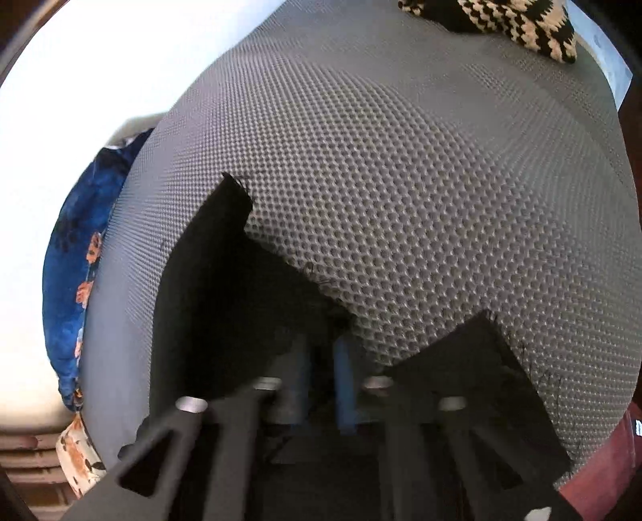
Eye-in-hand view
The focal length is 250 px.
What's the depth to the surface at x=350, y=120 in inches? Looks like 5 inches.
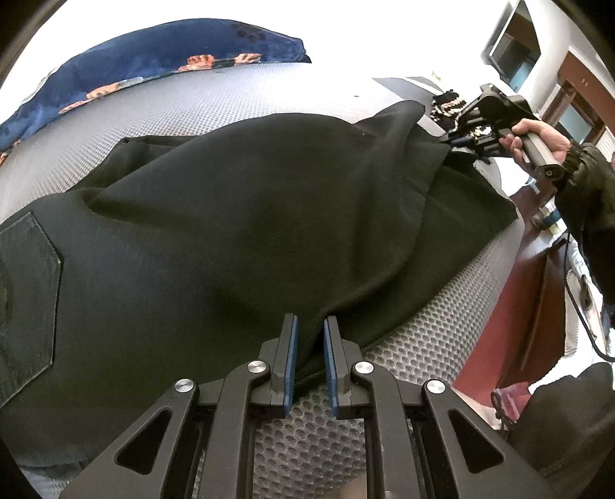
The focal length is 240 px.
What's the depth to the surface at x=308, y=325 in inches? Looks like 5 inches.
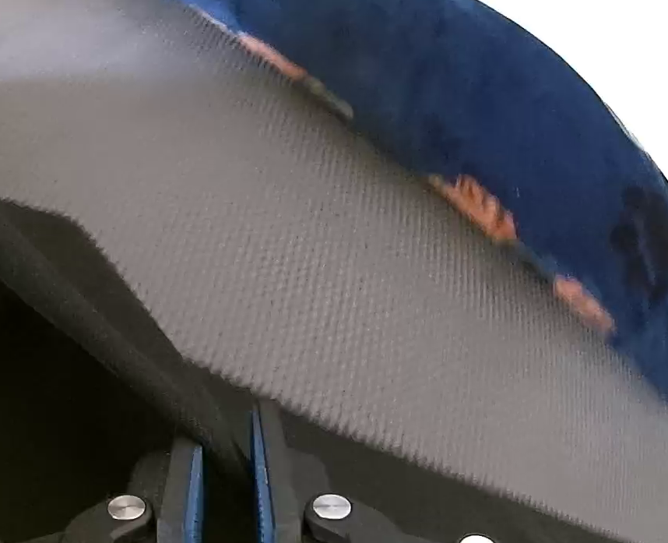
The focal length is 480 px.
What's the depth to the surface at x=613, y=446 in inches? Looks like 11 inches.
